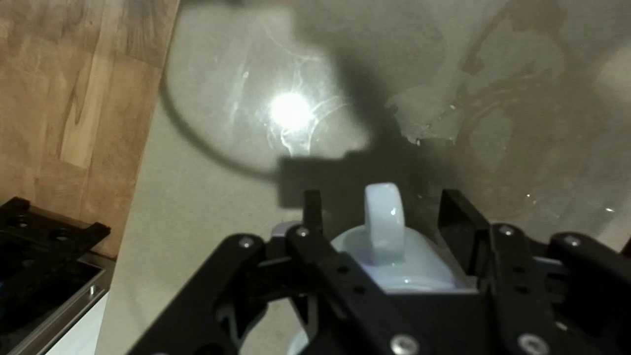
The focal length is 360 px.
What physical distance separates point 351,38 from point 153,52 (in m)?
1.034

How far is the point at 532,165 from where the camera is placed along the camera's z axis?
0.603ft

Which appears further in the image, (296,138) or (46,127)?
(46,127)

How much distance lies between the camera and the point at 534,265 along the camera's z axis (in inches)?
3.88

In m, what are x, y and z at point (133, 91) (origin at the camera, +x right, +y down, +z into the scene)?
(-0.544, -0.255, 1.066)

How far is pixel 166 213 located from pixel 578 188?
0.719 ft

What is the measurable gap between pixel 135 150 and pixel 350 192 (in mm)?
1094

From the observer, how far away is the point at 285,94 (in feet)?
0.588

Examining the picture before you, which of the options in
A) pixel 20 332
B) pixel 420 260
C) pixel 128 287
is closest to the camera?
pixel 420 260

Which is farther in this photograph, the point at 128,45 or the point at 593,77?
the point at 128,45

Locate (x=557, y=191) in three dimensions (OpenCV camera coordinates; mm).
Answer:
(124, 7, 187)

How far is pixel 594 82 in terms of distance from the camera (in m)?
0.171

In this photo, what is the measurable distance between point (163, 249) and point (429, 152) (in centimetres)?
15.7

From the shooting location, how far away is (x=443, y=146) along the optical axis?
18.3cm

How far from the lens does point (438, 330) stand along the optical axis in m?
0.083

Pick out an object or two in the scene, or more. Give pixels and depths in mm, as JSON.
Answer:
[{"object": "white mug", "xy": [419, 266], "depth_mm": 137}]

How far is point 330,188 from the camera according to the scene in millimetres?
192

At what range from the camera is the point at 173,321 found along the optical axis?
83mm
